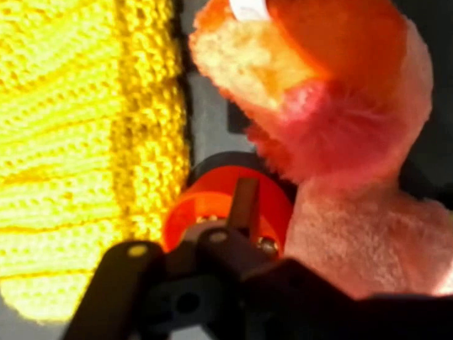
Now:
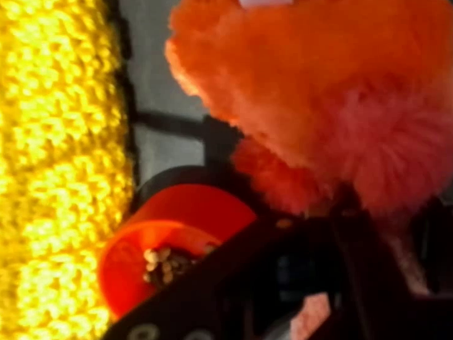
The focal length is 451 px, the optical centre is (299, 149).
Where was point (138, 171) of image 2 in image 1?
[193, 154]
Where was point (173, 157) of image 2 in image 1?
[220, 144]
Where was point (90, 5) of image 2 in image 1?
[160, 27]
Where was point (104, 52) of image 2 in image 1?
[170, 62]
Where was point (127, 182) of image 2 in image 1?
[184, 162]
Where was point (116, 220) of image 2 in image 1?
[175, 191]
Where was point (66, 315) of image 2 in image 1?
hidden
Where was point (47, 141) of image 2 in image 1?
[127, 129]
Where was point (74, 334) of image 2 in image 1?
hidden
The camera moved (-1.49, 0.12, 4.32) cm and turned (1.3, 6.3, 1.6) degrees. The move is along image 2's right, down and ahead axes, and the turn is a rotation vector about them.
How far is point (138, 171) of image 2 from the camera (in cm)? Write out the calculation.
Match in image 1: (193, 154)
Lens distortion: small
Without the rotation = (193, 154) rotated by (-1.3, -6.3, -1.6) degrees = (139, 168)
Disparity in y = 168 - 171 = -3 px, too small to triangulate
Depth ≈ 19.6 cm
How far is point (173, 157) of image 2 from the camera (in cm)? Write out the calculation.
Match in image 1: (220, 144)
Lens distortion: small
Without the rotation = (220, 144) rotated by (-1.3, -6.3, -1.6) degrees = (168, 157)
Disparity in x = 168 - 173 = -5 px, too small to triangulate
Depth ≈ 19.5 cm
